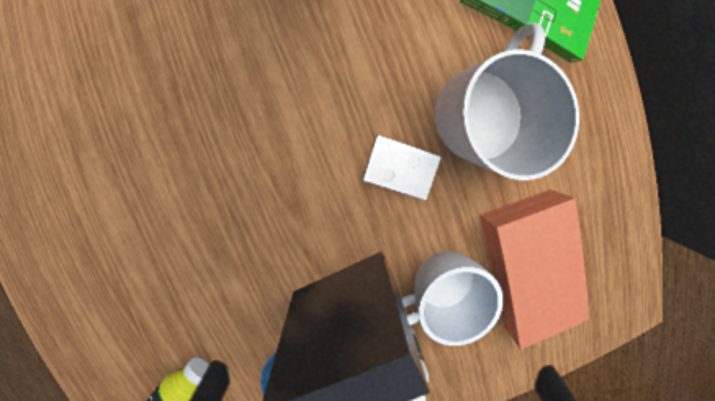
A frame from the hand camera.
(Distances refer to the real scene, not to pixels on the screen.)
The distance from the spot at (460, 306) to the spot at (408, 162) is 163 millimeters.
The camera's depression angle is 79 deg.
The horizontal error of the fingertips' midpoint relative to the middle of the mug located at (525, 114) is 151 millimeters.
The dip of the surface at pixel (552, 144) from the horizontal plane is 89 deg.
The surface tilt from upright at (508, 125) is 90 deg.
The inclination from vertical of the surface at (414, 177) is 89 deg.
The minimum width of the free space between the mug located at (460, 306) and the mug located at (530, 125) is 86 millimeters.
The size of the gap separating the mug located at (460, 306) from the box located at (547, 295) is 14 millimeters.
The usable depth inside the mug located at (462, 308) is 63 millimeters.
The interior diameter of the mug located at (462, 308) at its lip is 72 millimeters.
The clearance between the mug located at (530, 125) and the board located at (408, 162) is 13 millimeters.
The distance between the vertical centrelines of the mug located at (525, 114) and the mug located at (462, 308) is 174 millimeters.
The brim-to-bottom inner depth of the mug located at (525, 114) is 99 millimeters.
